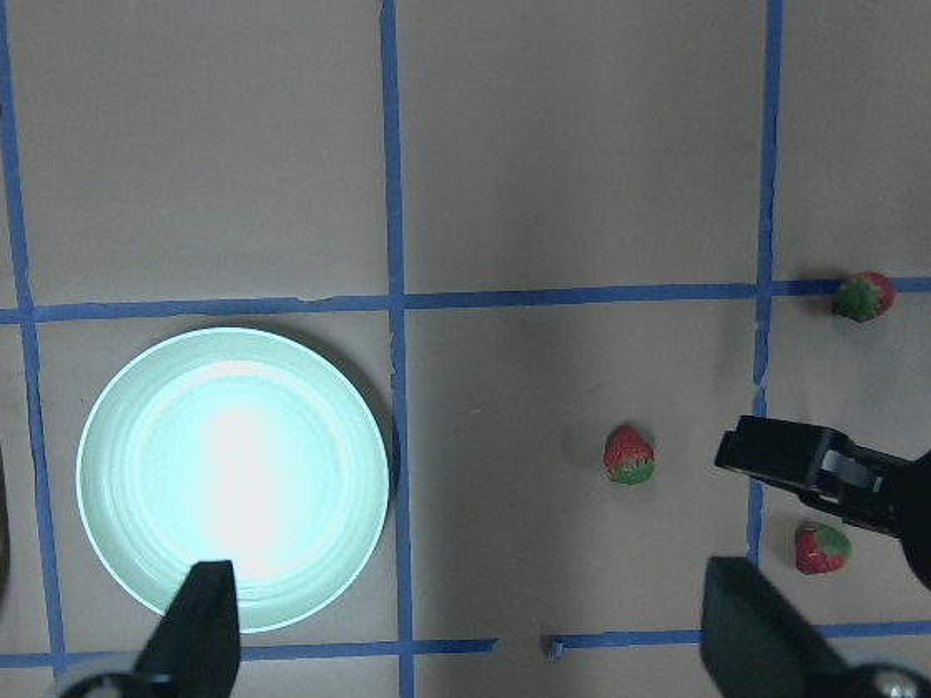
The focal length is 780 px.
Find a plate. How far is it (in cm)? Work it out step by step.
Pixel: (230, 447)
Endpoints: (79, 443), (386, 510)
Size in the image = √((386 − 79)² + (510 − 443)²) = 314 px
Real size ≈ 19.8 cm
Depth = focal length × real size ÷ size in the image = 780 × 19.8 ÷ 314 = 49.2 cm
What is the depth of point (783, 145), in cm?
48.9
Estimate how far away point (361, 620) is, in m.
0.528
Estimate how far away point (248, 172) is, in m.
0.485
